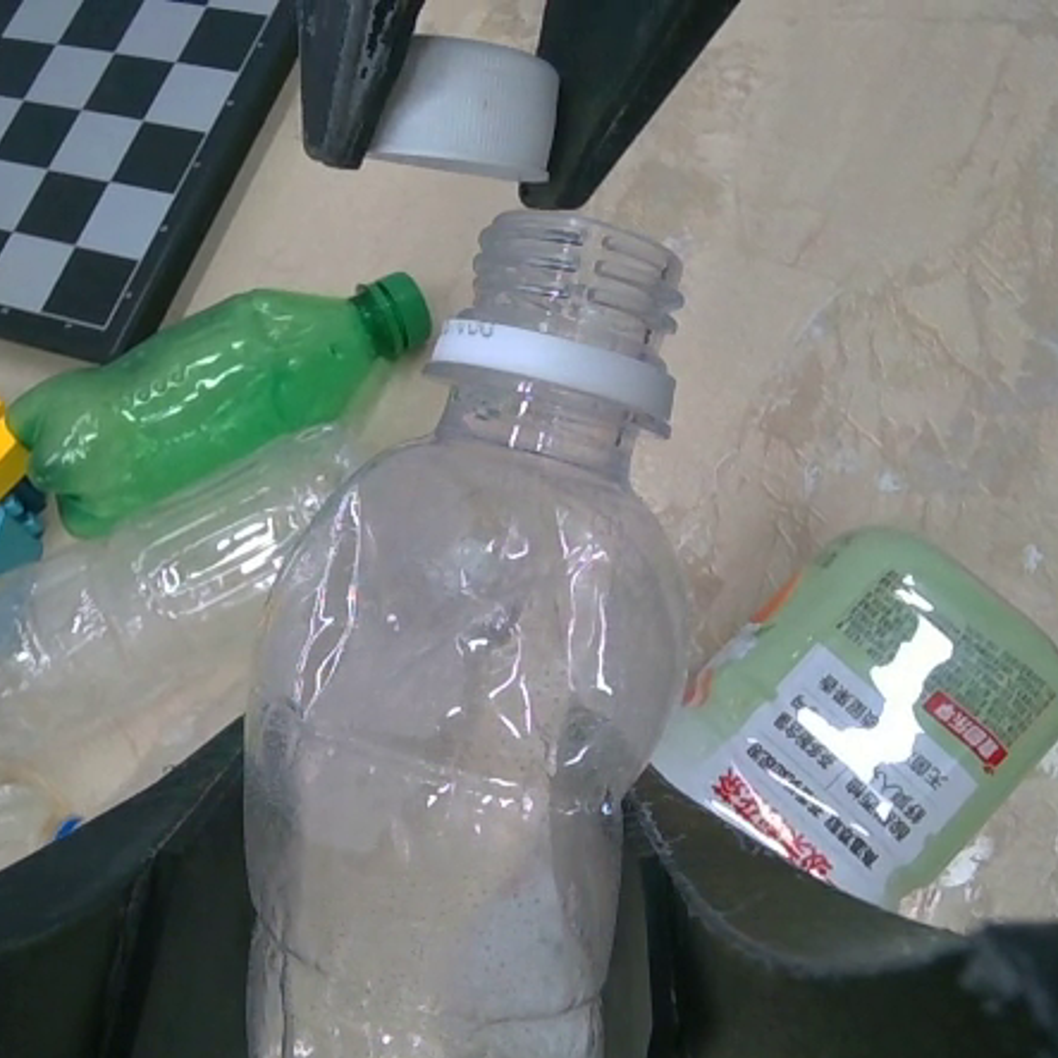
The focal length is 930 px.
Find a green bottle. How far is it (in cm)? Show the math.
Location: (268, 364)
Edge pixels: (31, 479), (416, 288)
Size in the image = √((416 − 31)² + (479 − 288)²) = 430 px
Physical size ≈ 15.9 cm
Distance from the camera = focal length × physical size ÷ size in the image = 930 × 15.9 ÷ 430 = 34.4 cm
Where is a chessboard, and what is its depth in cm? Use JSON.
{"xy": [72, 130], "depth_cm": 43.4}
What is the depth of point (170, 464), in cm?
33.7
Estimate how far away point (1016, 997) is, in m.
0.034
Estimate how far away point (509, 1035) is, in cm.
9.4
